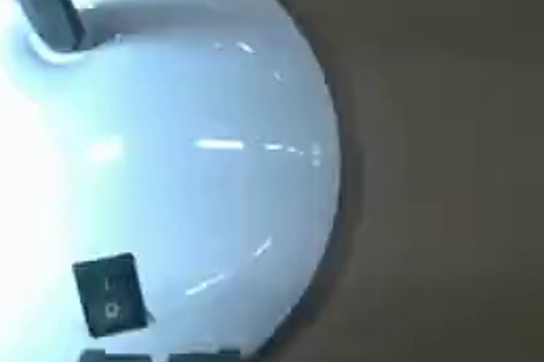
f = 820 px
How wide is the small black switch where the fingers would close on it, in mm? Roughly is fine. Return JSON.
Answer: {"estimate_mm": 16}
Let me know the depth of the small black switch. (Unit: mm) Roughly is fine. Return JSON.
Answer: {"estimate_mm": 211}
